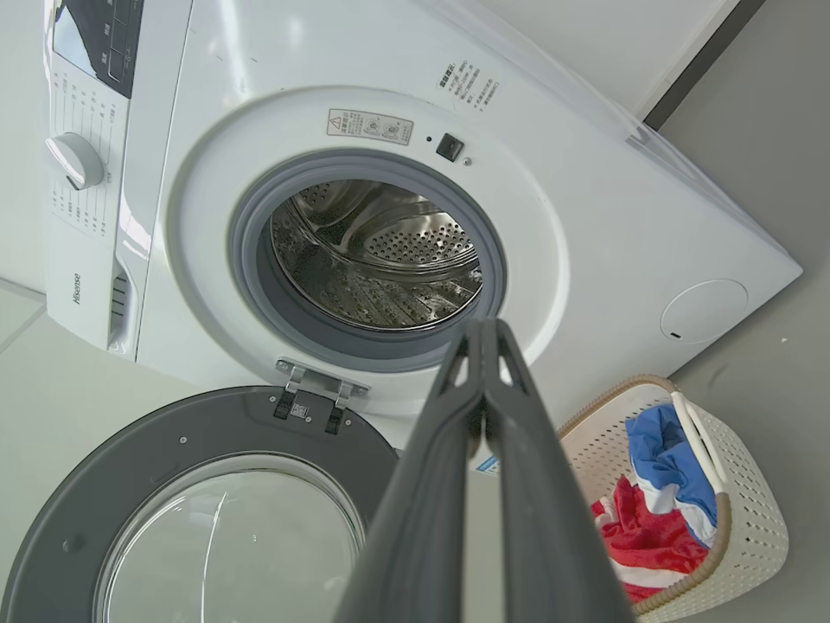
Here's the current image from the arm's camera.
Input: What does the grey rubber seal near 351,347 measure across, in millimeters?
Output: Looks like 329 mm.
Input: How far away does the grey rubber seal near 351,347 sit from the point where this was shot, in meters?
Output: About 0.649 m from the camera.
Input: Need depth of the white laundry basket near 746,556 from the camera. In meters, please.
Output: 0.394 m.
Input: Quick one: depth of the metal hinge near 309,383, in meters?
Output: It's 0.642 m away.
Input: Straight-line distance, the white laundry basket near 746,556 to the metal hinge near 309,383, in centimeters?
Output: Estimated: 57.7 cm.
